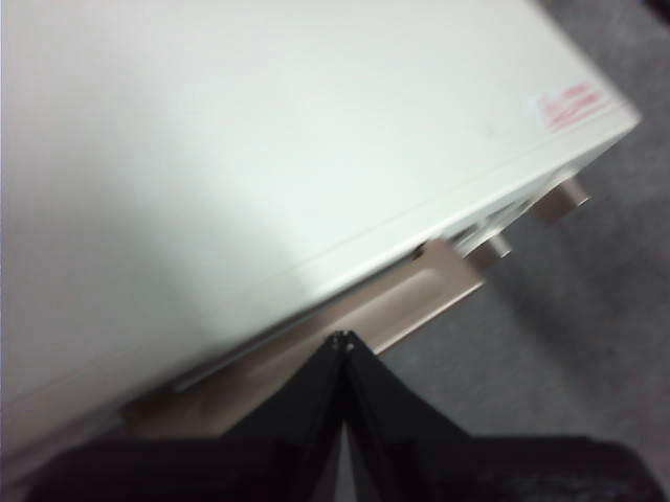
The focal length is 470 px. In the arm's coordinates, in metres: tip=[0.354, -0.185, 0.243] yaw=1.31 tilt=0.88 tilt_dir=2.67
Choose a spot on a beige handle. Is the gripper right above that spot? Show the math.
Beige handle: at (419, 293)
Where the gripper would land: (325, 388)
Error right in the picture ≈ 0.037 m
Error up in the picture ≈ 0.038 m
Picture right, in the arm's axes = (cos(yaw), sin(yaw)) = (cos(1.31), sin(1.31)) = (0.258, 0.966)
Picture up, in the arm's axes = (-sin(yaw), cos(yaw)) = (-0.966, 0.258)
Move = error right × picture right + error up × picture up = 0.037 × (0.258, 0.966) + 0.038 × (-0.966, 0.258) = (-0.027, 0.046) m
Target = tip + move = (0.354, -0.185) + (-0.027, 0.046) = (0.327, -0.139) m
Distance to move = √((-0.027)² + 0.046²) = 0.053 m
Lined up (within 0.02 m)? 0.053 ≥ 0.02, so no
